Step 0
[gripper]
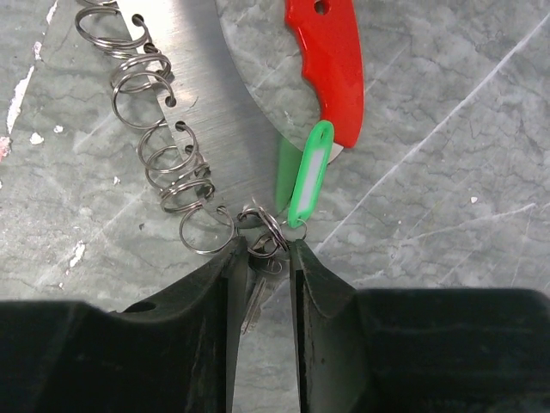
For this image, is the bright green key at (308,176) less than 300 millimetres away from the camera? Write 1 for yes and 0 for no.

1

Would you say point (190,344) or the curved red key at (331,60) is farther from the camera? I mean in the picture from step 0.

The curved red key at (331,60)

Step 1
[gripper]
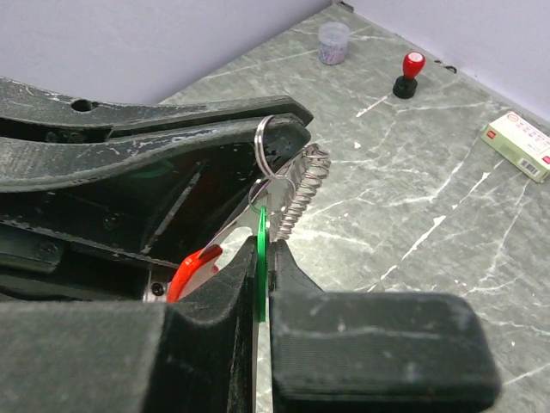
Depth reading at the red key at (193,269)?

136 millimetres

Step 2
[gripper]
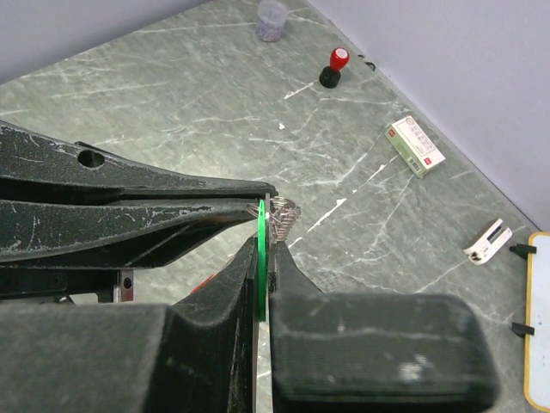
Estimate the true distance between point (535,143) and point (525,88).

106 millimetres

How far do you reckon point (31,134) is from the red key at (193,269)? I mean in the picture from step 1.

76 millimetres

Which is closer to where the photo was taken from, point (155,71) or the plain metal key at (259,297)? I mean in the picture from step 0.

Point (155,71)

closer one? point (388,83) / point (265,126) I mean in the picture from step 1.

Point (265,126)

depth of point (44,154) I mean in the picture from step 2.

125 millimetres

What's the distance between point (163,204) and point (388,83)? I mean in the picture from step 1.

616 millimetres

